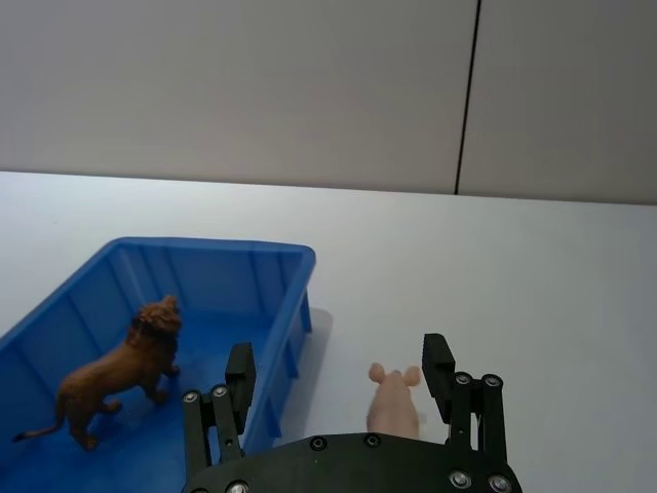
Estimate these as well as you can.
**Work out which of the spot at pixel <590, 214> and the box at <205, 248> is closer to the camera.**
The box at <205, 248>

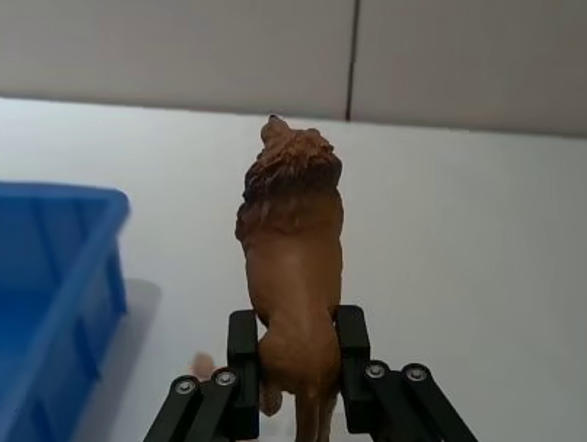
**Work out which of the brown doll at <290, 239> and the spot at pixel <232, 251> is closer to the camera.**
The brown doll at <290, 239>

